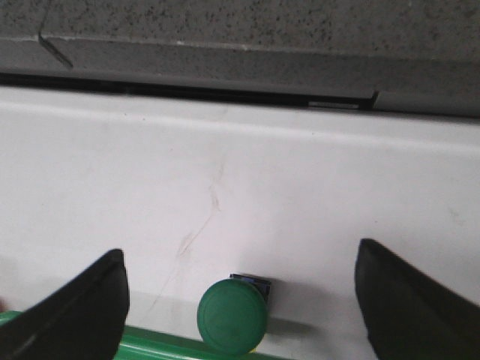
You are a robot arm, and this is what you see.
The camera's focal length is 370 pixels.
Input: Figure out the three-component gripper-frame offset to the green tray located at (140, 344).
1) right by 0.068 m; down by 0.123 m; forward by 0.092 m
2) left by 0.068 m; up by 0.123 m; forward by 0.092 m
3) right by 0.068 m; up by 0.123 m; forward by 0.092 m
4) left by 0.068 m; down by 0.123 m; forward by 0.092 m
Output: 4
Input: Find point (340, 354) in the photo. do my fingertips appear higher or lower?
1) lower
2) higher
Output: 2
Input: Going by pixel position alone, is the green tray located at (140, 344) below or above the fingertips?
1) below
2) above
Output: 1
